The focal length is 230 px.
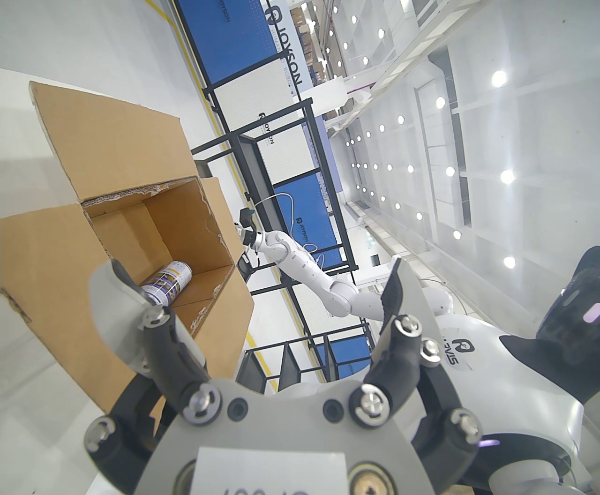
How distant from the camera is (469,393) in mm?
317

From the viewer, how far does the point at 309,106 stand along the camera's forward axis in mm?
883

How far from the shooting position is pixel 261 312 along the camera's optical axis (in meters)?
2.79

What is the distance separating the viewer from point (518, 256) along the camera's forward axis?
3.81m

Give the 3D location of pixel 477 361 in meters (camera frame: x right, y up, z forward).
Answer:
(0.318, -0.183, 0.352)

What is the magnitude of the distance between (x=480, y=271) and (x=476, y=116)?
303.4 centimetres

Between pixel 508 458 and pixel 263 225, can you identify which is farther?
pixel 263 225

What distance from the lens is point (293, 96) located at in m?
2.75

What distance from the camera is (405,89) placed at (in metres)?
4.56

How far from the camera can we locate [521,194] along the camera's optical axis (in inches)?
135.76

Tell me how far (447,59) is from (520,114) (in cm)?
165.5

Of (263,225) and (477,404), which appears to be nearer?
(477,404)

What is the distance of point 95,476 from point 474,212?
5.82 meters

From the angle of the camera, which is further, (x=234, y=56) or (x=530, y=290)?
(x=530, y=290)

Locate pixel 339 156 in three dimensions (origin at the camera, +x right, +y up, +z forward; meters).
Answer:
(1.500, 2.683, 6.299)

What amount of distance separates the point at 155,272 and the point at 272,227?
27.19 inches

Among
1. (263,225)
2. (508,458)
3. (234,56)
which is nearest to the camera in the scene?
(508,458)

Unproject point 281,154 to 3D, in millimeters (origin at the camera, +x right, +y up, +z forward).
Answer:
(-75, 1303, 2993)

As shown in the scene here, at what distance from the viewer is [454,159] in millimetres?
4269

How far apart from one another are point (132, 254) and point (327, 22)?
655.2 centimetres

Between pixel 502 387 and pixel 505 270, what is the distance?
547.5cm

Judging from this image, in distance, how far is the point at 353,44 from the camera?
4687 mm

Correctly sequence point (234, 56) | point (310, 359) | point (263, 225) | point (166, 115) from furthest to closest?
point (310, 359) → point (234, 56) → point (263, 225) → point (166, 115)
